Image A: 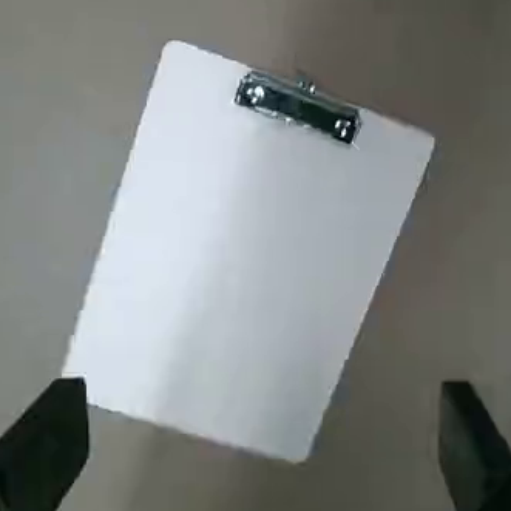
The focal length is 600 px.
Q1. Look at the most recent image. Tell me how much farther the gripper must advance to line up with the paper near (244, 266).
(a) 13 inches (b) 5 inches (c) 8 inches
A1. a

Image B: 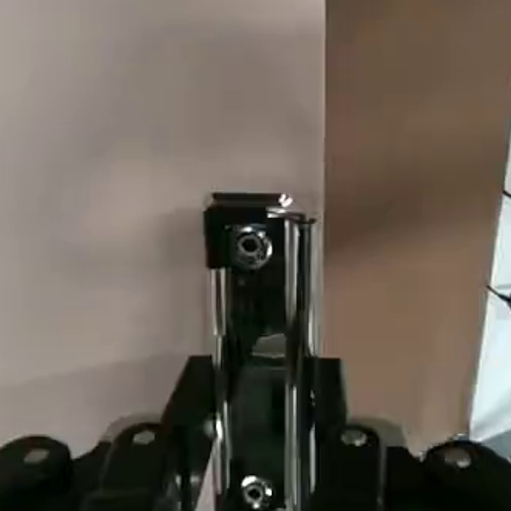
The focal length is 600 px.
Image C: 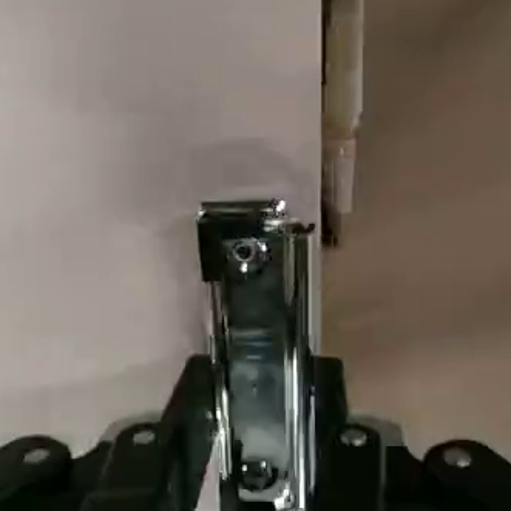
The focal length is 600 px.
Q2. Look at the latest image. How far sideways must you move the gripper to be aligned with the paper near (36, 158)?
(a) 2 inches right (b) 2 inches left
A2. b

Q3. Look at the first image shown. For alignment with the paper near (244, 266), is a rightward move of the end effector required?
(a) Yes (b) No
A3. b

